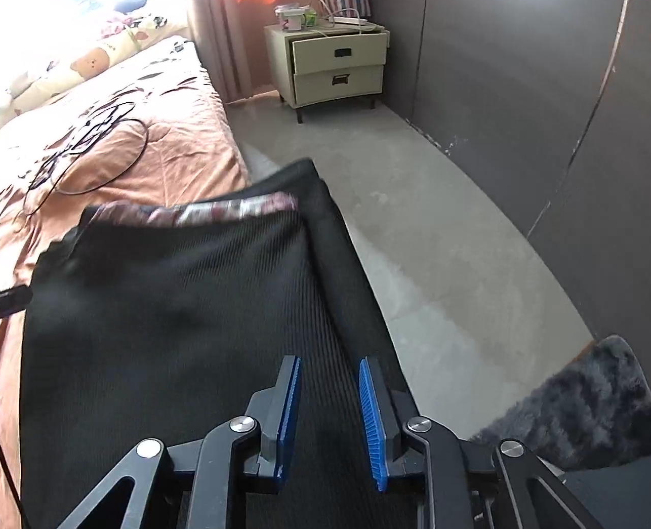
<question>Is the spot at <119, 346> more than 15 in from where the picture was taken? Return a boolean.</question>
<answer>False</answer>
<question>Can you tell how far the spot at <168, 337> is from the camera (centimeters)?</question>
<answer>~19.6 cm.</answer>
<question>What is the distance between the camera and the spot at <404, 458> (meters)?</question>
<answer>~0.068 m.</answer>
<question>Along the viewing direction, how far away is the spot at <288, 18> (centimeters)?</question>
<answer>~126.1 cm.</answer>
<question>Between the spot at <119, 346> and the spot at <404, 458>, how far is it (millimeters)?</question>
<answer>~208 mm.</answer>
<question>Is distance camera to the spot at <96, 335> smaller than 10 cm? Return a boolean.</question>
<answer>False</answer>
